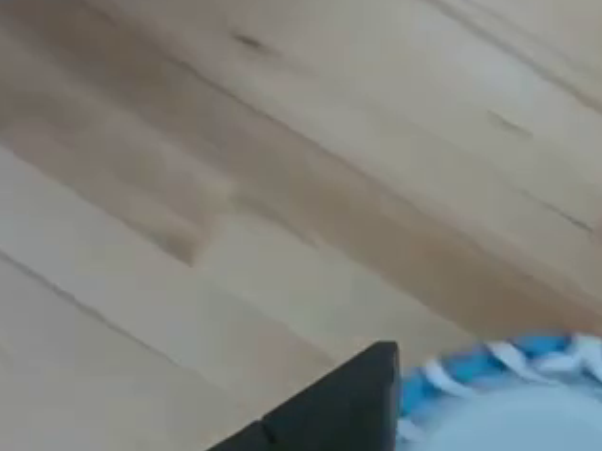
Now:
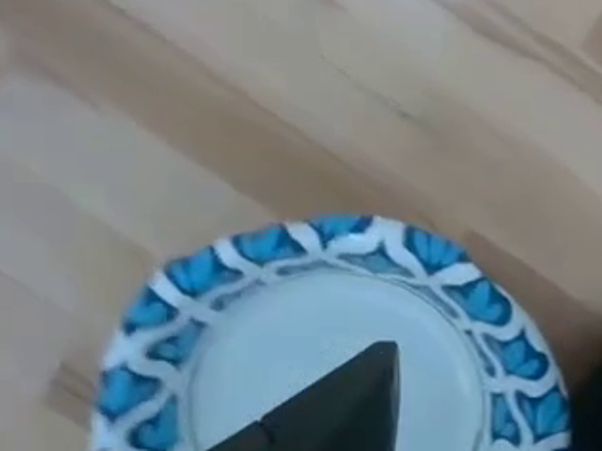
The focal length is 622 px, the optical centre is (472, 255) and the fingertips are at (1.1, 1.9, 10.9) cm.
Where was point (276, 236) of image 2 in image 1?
[483, 357]
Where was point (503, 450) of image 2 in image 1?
out of view
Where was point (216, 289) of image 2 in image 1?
[422, 407]
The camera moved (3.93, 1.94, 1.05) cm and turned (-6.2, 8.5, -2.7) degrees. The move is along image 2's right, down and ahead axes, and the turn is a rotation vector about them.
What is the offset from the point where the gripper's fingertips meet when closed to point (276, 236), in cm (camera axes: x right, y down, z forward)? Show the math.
Same point in image 1: (483, 357)
Lens distortion: small
Without the rotation = (483, 357) rotated by (6.2, -8.5, 2.7) degrees = (387, 288)
Shift in x = 387 - 276 = 111 px
Pixels from centre = 387 - 472 = -85 px
Depth = (focal length * move right - pixels from centre * move ahead) / shift = (622 * 3.93 - (-85) * 1.05) / 111 = (2444.46 - (-89.25)) / 111 = 2533.71 / 111 = 22.8 cm
Right of the camera = (x - centre x) * depth / focal length = (276 - 472) * 22.8 / 622 = -7.2 cm
Down from the camera = (y - centre y) * depth / focal length = (236 - 255) * 22.8 / 622 = -0.7 cm
From the fingertips = (right, down, depth) - fingertips = (-7.2, -0.7, 22.8) - (1.1, 1.9, 10.9) = (-8.3, -2.6, 11.9) cm
If I closed now, would that point be between the fingertips? no
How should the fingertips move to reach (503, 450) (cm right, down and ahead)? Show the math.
Same point in image 1: out of view, so can't triangulate
Estimated depth: about 27.2 cm
Right of the camera = (x - centre x) * depth / focal length = (503 - 472) * 27.2 / 622 = 1.4 cm
Down from the camera = (y - centre y) * depth / focal length = (450 - 255) * 27.2 / 622 = 8.5 cm
From the fingertips = (right, down, depth) - fingertips = (1.4, 8.5, 27.2) - (1.1, 1.9, 10.9) = (0.3, 6.6, 16.3) cm
If I closed now, would that point be between the fingertips? no
